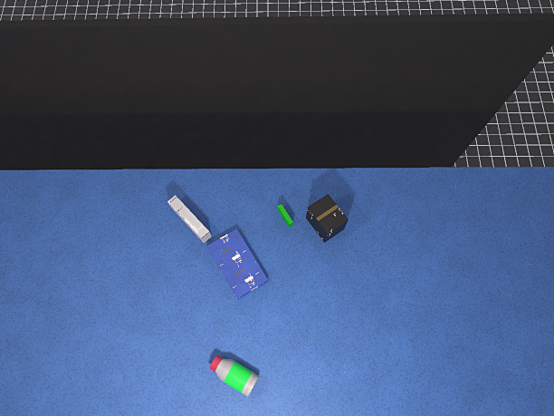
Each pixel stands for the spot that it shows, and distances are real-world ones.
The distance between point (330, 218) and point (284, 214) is 10.9 centimetres.
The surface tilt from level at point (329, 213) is 0 degrees.
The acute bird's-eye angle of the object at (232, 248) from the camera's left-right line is 58 degrees.
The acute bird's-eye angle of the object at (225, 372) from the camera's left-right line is 29 degrees.
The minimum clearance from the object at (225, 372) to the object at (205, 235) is 24.1 centimetres.
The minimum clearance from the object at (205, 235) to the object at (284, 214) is 16.1 centimetres.
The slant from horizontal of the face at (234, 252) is 0 degrees.
